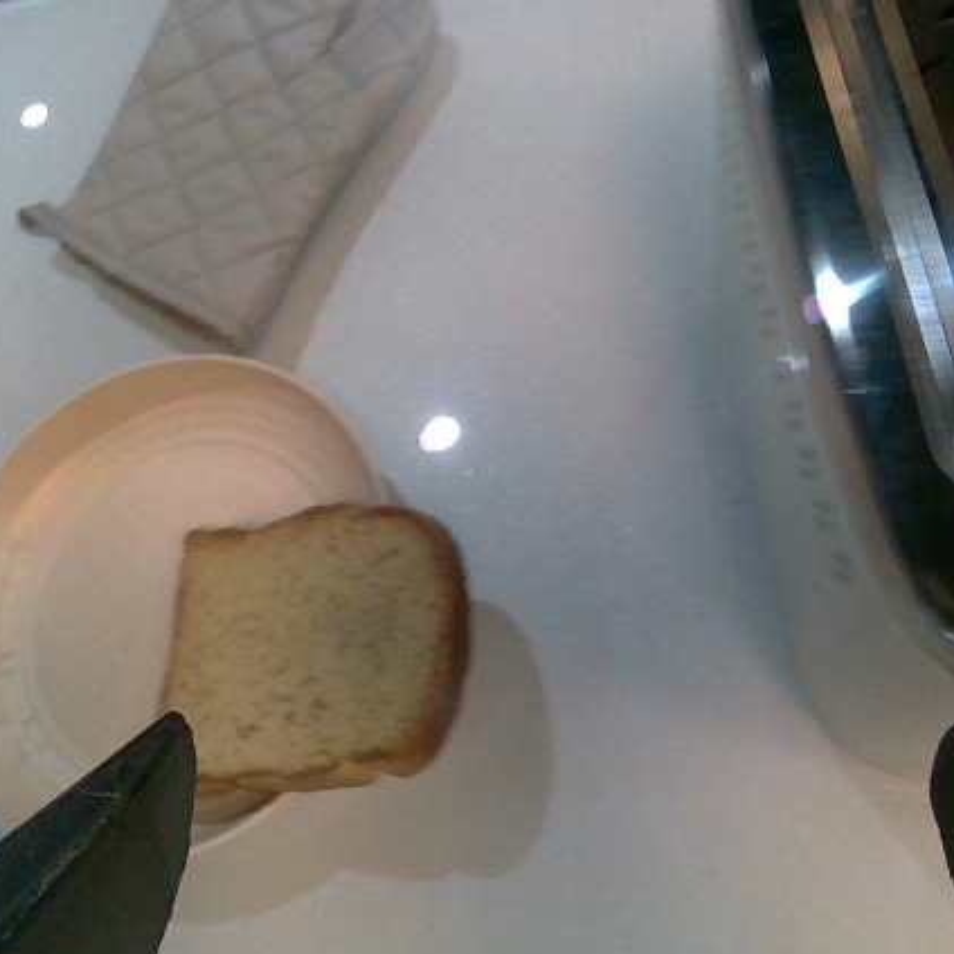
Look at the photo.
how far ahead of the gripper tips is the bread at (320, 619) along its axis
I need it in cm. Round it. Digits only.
21
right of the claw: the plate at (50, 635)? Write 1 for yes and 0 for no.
0
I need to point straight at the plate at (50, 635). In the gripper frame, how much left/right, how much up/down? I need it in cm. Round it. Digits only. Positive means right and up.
(-21, -17)
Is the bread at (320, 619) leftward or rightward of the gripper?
left
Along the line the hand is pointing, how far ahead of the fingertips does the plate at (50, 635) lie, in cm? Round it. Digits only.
26
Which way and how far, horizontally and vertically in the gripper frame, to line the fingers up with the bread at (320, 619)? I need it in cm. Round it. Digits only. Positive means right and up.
(-7, -12)
